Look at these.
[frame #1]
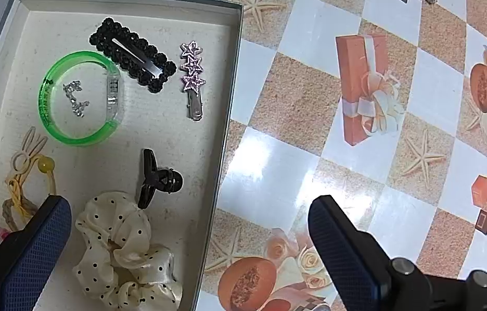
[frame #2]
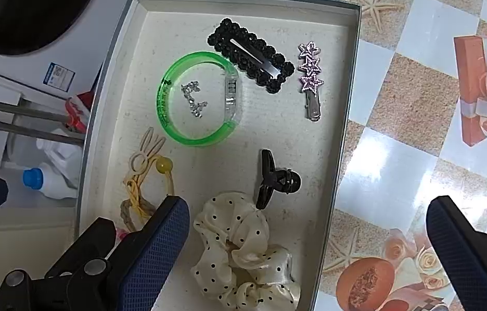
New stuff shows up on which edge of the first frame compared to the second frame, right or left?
right
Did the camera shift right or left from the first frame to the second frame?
left
